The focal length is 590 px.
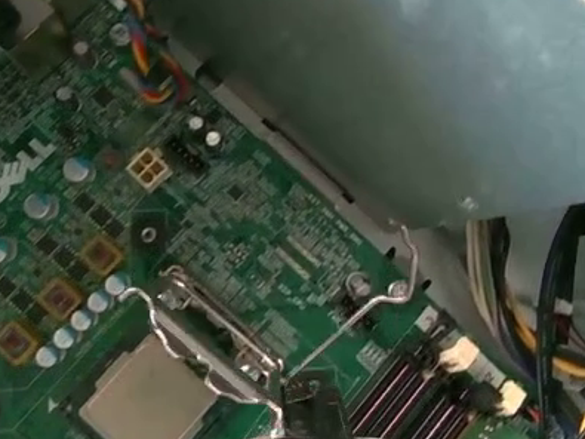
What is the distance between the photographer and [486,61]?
9.3cm

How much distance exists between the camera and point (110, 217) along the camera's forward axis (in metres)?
0.20

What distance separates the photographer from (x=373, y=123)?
146 millimetres

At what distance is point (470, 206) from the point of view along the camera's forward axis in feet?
0.47

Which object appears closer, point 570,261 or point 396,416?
point 396,416

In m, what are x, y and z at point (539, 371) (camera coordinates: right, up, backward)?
(0.082, -0.050, -0.200)

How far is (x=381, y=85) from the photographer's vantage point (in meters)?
0.13

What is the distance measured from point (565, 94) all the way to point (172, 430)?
6.09 inches

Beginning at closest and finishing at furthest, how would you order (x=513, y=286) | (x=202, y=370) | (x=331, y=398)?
1. (x=331, y=398)
2. (x=202, y=370)
3. (x=513, y=286)

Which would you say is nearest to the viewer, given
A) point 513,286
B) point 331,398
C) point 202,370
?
point 331,398

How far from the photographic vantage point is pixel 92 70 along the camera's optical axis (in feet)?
0.66

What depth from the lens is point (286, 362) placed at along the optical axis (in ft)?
0.66

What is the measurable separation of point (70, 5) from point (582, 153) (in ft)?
0.54

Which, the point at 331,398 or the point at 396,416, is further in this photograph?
the point at 396,416

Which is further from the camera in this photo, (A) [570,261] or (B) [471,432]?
(A) [570,261]

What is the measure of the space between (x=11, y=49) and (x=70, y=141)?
3.8 cm

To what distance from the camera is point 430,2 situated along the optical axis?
0.297 ft

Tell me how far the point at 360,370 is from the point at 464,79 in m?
0.13

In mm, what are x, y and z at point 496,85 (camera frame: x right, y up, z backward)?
(34, 22, -96)

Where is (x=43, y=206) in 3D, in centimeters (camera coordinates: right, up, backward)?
(-8.0, 0.4, -18.7)

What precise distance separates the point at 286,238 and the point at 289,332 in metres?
0.03

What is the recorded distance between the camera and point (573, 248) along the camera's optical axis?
0.748ft

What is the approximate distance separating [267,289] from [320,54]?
94 millimetres
